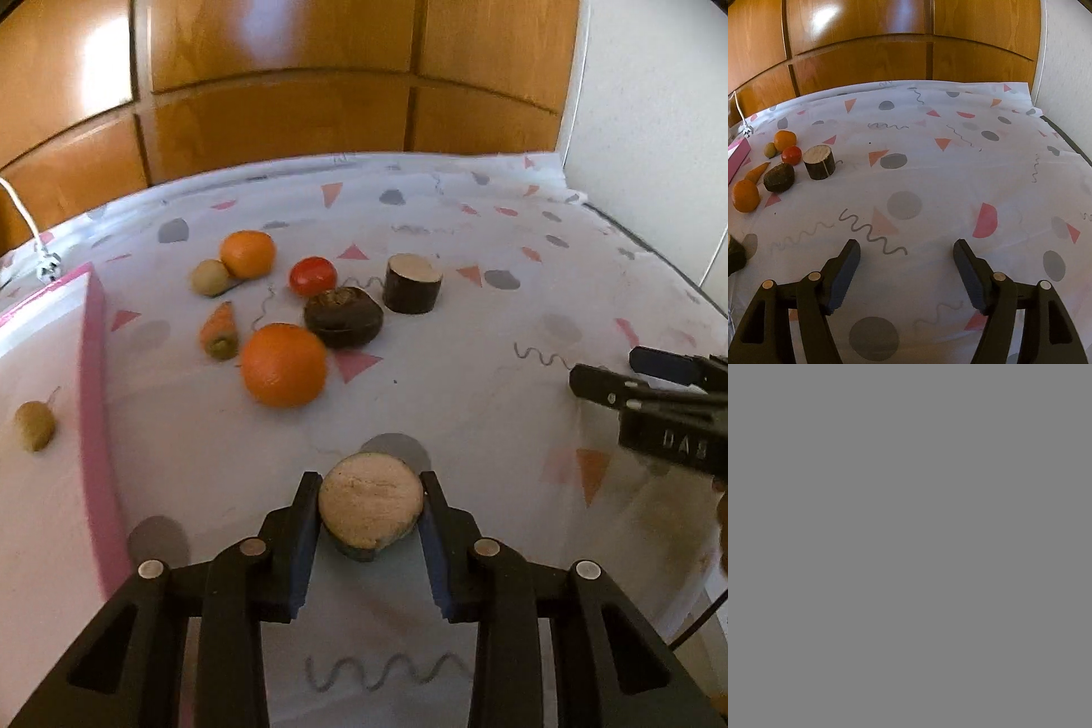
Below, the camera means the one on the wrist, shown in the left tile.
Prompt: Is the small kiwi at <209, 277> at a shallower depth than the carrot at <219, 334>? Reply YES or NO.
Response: NO

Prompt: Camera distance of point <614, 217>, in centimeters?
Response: Depth: 49.8 centimeters.

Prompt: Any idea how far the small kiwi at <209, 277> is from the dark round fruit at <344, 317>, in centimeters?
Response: Somewhere around 10.4 centimeters.

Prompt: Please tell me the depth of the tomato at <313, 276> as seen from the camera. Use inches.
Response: Looks like 8.1 inches.

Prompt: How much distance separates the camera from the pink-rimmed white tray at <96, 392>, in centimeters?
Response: 13.6 centimeters.

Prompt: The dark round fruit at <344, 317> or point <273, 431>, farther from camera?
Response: That's the dark round fruit at <344, 317>.

